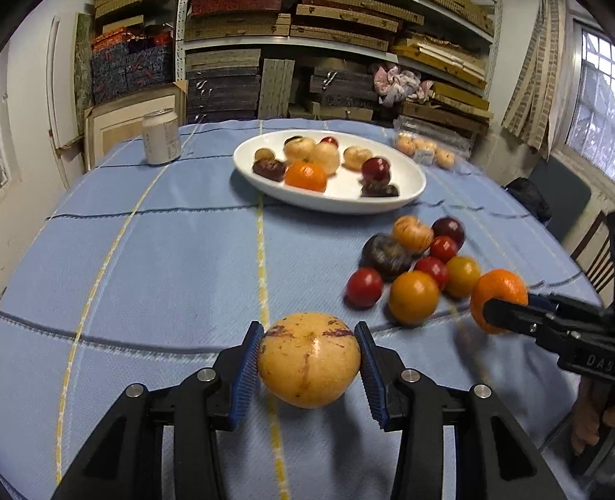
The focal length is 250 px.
camera distance: pixel (346, 294) less than pixel (299, 465)? Answer in JSON. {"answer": false}
Is pixel (268, 272) located more distant from the camera compared to pixel (500, 322)? Answer in JSON. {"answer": true}
Depth difference? pixel (351, 141) vs. pixel (229, 471). Give it in cm. Answer in JSON. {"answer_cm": 31.8}
Tell me the distance from the viewpoint to pixel (425, 208). Give it in cm. Answer in JSON. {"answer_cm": 31.1}
Tell me how far it is between pixel (268, 272) and pixel (299, 465). Give it in cm. Answer in JSON. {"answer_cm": 14.5}
